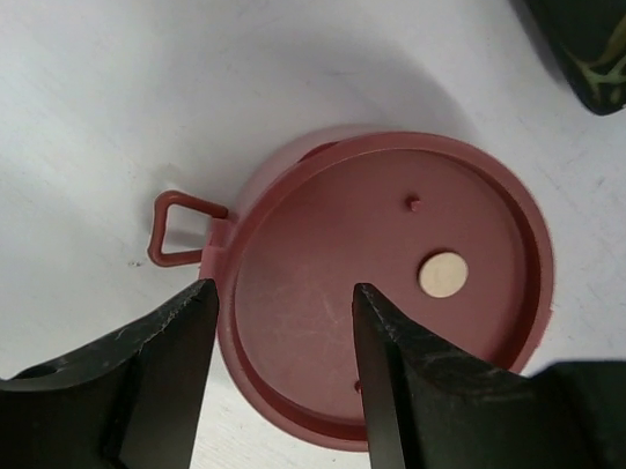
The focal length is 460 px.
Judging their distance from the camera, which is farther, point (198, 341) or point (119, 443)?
point (198, 341)

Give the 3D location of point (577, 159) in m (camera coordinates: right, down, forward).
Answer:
(0.151, -0.043, 0.263)

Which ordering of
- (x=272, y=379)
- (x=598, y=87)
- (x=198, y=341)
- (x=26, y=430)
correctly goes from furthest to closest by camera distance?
(x=598, y=87) > (x=272, y=379) > (x=198, y=341) > (x=26, y=430)

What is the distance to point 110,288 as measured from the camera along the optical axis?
0.242 meters

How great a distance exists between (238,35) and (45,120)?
10.2 cm

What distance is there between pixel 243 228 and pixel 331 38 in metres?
0.114

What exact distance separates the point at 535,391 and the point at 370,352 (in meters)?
0.067

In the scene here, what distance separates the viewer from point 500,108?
247 mm

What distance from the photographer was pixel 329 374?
0.204 m

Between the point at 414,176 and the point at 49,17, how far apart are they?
7.07 inches

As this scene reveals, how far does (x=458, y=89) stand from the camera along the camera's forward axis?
0.791 feet

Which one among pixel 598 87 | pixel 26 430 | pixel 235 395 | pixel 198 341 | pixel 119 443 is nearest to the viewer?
pixel 26 430

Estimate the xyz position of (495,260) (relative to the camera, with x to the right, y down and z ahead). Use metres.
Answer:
(0.080, 0.011, 0.200)

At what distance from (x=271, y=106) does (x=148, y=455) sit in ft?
0.590

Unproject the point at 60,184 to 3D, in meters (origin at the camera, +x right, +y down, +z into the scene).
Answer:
(-0.127, -0.025, 0.224)

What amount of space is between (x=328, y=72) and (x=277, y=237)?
98 mm

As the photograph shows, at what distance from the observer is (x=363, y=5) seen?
0.223 m

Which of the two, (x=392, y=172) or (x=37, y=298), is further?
(x=37, y=298)

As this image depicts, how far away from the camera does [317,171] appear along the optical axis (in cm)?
17.0

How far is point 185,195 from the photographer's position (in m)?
0.222

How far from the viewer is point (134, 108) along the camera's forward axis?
8.65 inches

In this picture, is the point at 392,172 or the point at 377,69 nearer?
the point at 392,172

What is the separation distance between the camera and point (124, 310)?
24.6 centimetres
